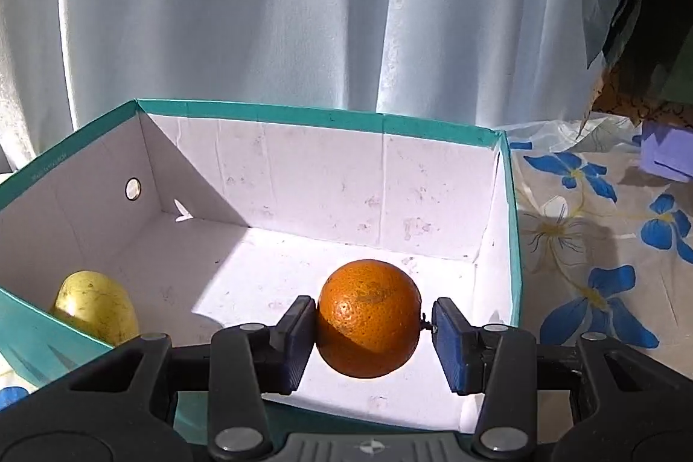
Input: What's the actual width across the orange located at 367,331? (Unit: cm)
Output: 3.1 centimeters
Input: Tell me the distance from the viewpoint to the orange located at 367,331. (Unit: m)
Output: 0.125 meters
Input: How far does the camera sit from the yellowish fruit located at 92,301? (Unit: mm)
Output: 212 millimeters
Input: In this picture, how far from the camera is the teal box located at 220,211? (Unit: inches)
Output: 14.3 inches
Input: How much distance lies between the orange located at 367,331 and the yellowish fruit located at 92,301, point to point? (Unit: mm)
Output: 178 millimeters
